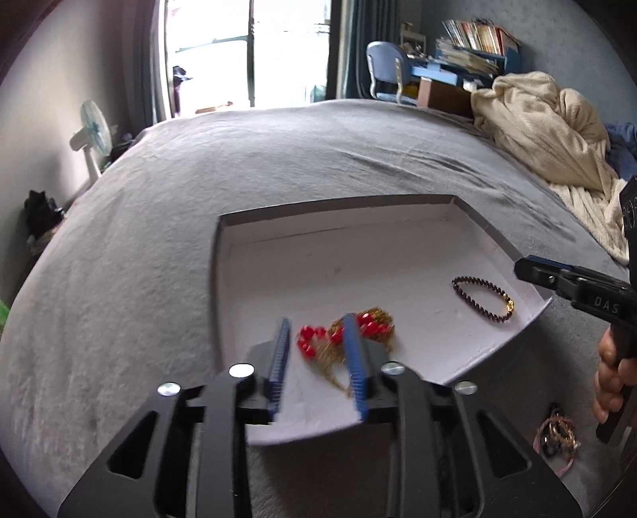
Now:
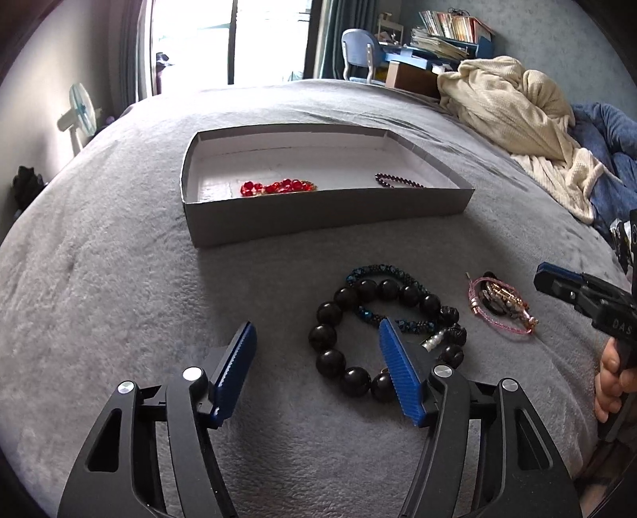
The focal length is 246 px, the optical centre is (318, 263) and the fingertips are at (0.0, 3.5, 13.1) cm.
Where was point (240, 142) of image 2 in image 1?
[278, 226]
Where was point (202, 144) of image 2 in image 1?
[230, 230]
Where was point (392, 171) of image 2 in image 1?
[466, 263]
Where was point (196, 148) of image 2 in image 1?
[221, 239]
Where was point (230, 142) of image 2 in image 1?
[266, 227]
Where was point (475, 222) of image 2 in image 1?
[545, 330]
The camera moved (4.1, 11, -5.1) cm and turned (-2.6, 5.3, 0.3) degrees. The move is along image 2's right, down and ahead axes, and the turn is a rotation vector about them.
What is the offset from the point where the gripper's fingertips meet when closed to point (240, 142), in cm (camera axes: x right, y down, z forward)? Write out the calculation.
In image 1: (278, 226)
Lens distortion: too large to triangulate
Depth ≈ 27.7 cm
Right of the camera ≈ -10.1 cm
Down from the camera ≈ -15.6 cm
Offset = (right, down, depth) − fingertips = (-10.1, -15.6, 27.7) − (0.0, 3.5, 13.1) = (-10.1, -19.1, 14.6) cm
Between the fingers? no
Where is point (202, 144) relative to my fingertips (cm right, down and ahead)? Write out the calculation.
In image 1: (230, 230)
Lens distortion: too large to triangulate
Depth ≈ 25.6 cm
Right of the camera ≈ -14.5 cm
Down from the camera ≈ -14.9 cm
Offset = (right, down, depth) − fingertips = (-14.5, -14.9, 25.6) − (0.0, 3.5, 13.1) = (-14.5, -18.4, 12.5) cm
Between the fingers? no
